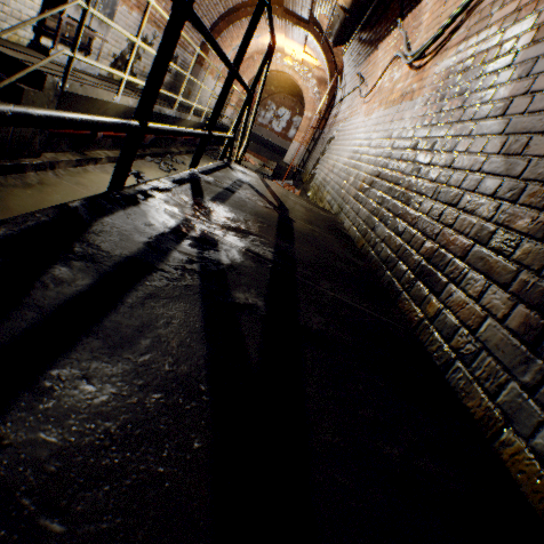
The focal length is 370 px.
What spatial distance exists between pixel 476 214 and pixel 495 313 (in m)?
0.53

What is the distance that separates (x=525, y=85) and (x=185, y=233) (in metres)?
1.64

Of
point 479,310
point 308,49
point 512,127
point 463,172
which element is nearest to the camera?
point 479,310

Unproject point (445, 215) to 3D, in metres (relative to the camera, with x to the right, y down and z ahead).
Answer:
(0.86, -0.29, 1.80)

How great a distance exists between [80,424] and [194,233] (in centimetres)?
97

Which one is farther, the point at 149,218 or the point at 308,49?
the point at 308,49

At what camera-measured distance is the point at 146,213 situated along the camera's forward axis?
1369mm

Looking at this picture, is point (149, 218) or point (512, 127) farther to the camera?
point (512, 127)

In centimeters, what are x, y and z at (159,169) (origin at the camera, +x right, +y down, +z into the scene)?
(-206, -188, 654)

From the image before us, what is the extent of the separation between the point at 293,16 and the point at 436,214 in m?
11.3

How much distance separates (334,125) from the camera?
8864 millimetres

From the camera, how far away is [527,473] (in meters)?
0.91

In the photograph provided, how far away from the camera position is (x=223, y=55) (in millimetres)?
1908

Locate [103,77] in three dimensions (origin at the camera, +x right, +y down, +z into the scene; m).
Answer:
(-3.04, -3.52, 6.34)

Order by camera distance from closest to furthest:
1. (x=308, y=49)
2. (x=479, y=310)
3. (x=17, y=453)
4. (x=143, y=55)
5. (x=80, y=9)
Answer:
1. (x=17, y=453)
2. (x=479, y=310)
3. (x=80, y=9)
4. (x=143, y=55)
5. (x=308, y=49)

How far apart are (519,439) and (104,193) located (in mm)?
1492

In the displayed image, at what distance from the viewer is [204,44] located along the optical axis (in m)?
10.8

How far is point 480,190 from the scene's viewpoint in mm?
1601

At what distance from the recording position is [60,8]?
3.05 meters

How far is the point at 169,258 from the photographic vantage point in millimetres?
1117

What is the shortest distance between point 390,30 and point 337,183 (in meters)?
2.49

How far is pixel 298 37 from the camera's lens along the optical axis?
12141 millimetres

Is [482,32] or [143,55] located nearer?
[482,32]
